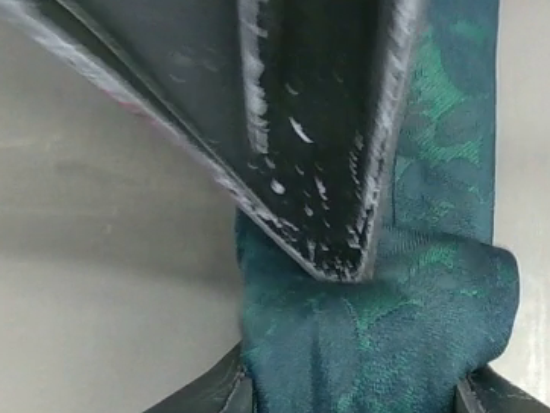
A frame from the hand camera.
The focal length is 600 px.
[request] Depth of the teal cloth near x=354, y=368 from the viewer? Write numbers in words.
[reply] Twelve centimetres.
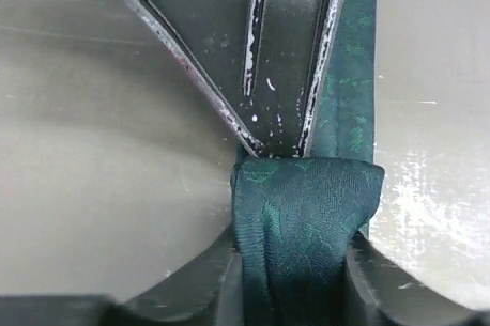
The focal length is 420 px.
[request] Depth of the teal cloth near x=300, y=208 from the viewer? Write numbers in words.
[reply] Eleven centimetres.
